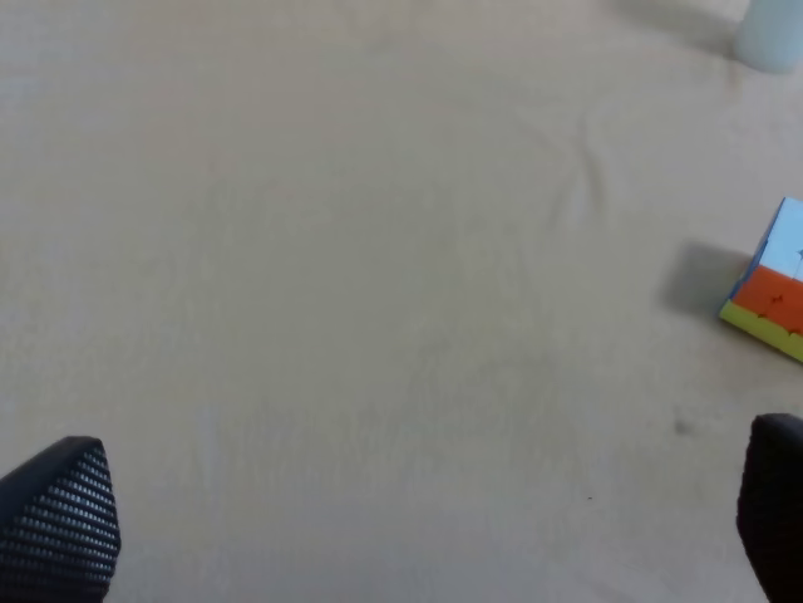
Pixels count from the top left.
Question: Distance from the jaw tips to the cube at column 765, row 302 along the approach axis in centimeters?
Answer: 27.0 cm.

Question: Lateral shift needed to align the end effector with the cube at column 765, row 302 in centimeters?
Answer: 18.8 cm to the right.

